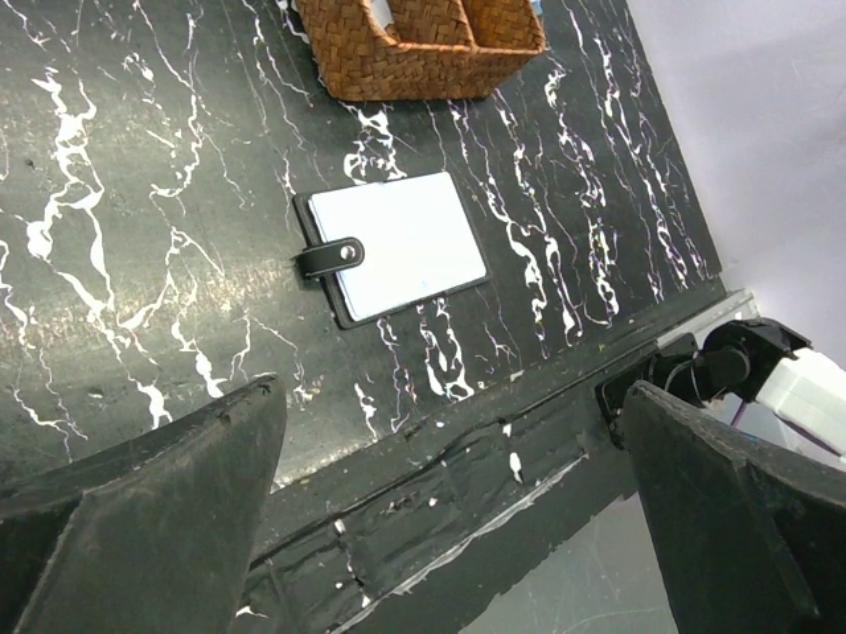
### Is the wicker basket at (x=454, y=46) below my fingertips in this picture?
No.

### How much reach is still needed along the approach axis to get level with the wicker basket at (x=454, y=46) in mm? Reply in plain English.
The remaining forward travel before the fingers are even with the wicker basket is 356 mm.

